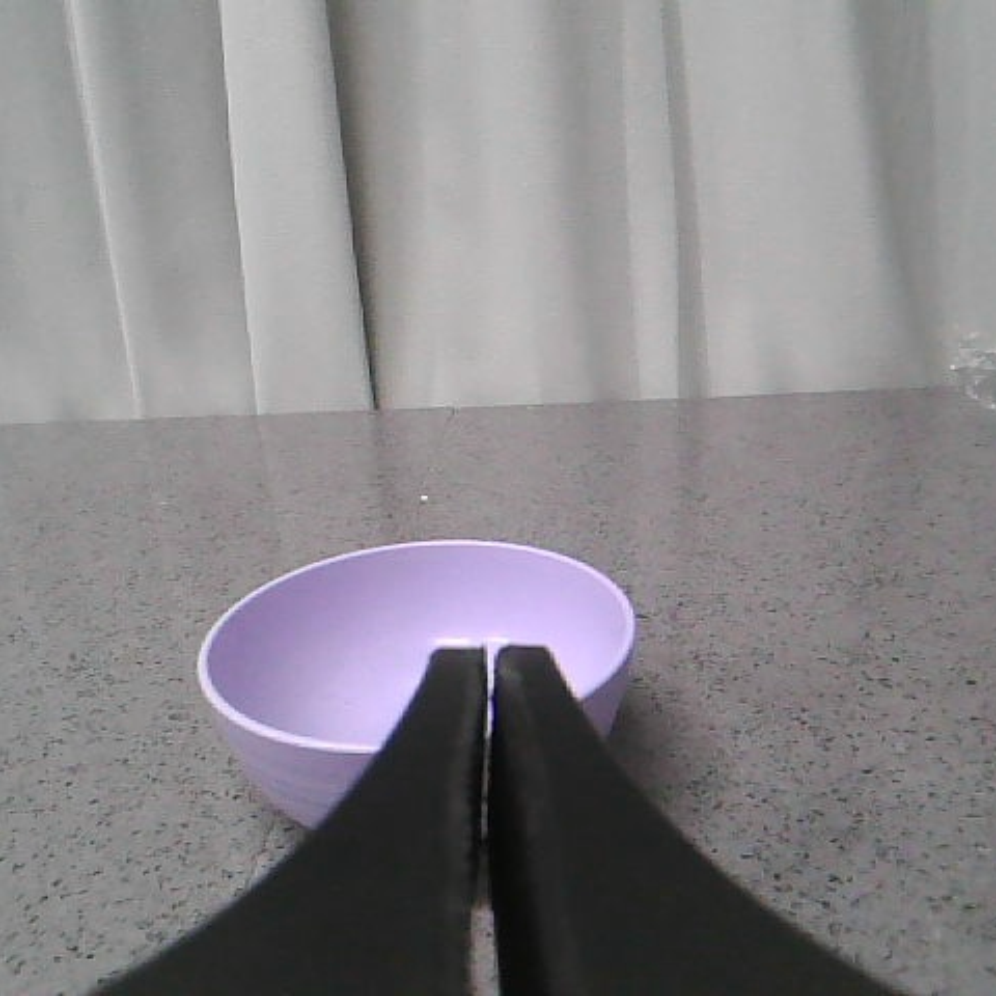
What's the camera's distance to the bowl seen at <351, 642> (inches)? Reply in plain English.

The distance from the camera to the bowl seen at <351, 642> comes out to 14.3 inches.

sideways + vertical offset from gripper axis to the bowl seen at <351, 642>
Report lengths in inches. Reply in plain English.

The in-plane displacement from the gripper axis to the bowl seen at <351, 642> amounts to 1.8 inches left and 4.6 inches down.

